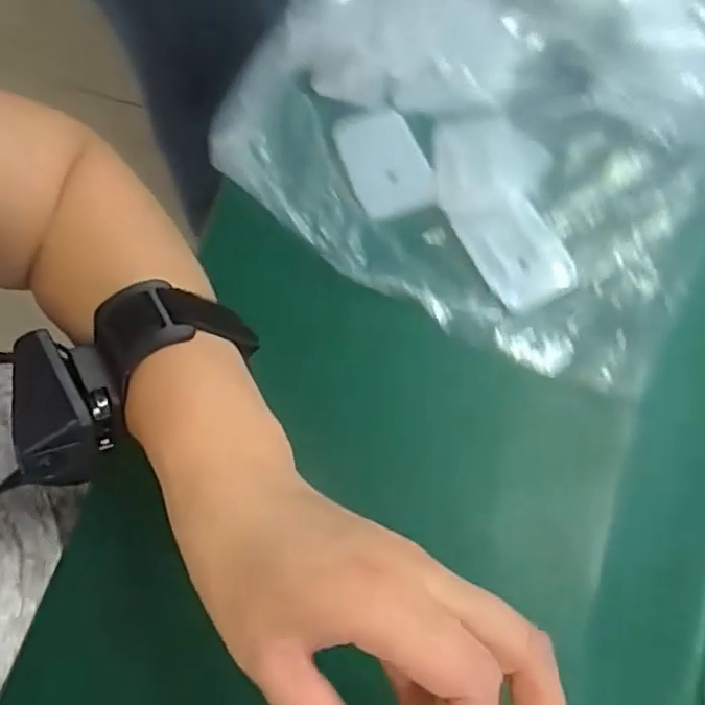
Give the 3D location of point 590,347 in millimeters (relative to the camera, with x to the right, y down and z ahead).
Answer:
(119, 0, 343)

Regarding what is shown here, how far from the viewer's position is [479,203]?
372mm

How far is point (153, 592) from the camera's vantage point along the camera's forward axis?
349 millimetres

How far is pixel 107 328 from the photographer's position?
0.822ft

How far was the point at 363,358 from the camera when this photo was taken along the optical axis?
0.37 meters

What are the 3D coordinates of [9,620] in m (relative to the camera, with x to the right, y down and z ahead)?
(-0.167, 0.132, 0.295)

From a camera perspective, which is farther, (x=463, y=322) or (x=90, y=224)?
(x=463, y=322)

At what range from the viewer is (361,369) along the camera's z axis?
14.76 inches

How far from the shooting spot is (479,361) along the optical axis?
0.36 metres

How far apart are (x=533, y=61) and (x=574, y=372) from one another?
0.581 ft

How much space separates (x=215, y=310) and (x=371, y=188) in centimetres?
15.2

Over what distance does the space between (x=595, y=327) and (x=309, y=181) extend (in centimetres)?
16.8

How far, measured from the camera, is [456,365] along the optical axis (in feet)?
1.18

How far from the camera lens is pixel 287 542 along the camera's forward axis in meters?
0.19

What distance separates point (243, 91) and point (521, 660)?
28.9 centimetres

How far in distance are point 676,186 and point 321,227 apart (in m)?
0.19

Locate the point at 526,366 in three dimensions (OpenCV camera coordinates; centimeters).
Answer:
(8.9, 1.0, 34.8)

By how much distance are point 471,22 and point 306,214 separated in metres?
0.15

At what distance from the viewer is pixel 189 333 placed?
250 mm
